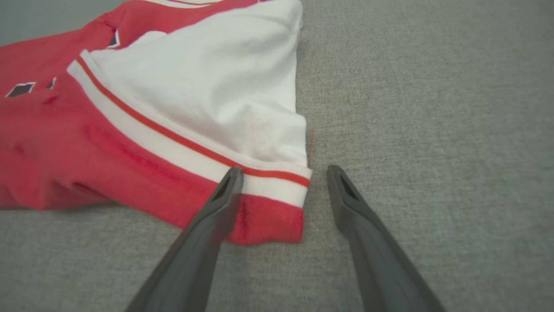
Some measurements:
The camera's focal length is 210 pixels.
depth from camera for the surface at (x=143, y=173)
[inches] ~4.2 in
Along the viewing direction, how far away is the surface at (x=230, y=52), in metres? ~0.114 m
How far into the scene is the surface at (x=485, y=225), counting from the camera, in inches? ~3.1 in
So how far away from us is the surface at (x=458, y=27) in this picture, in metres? ~0.142 m
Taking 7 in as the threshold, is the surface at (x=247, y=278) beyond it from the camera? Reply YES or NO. NO
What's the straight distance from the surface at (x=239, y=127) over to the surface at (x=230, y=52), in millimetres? ~44 mm
